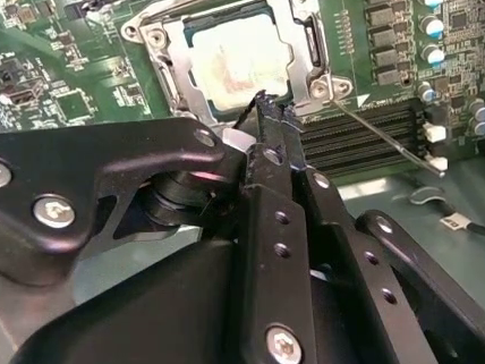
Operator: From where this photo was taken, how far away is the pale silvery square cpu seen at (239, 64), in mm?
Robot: 213 mm
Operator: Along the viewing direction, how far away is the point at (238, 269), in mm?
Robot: 79 mm
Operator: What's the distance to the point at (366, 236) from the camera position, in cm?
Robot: 10.2 cm
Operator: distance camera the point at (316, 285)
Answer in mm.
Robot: 91 mm
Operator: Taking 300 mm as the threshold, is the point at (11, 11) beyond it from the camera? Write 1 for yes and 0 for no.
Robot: 0
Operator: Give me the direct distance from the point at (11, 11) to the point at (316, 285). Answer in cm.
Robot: 19.5 cm
